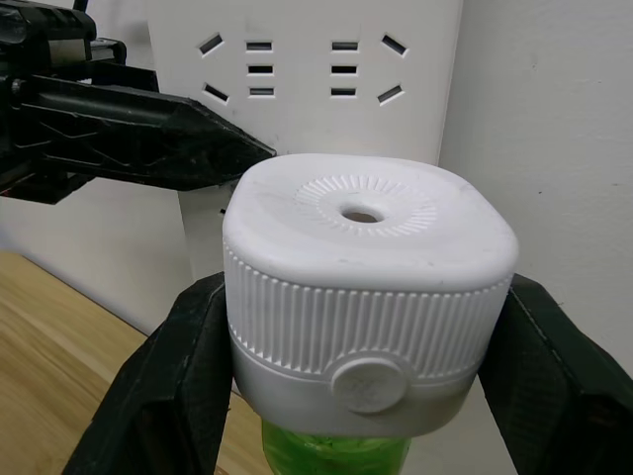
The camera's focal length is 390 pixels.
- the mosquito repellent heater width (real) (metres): 0.051
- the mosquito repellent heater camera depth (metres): 0.061
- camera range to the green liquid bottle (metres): 0.086
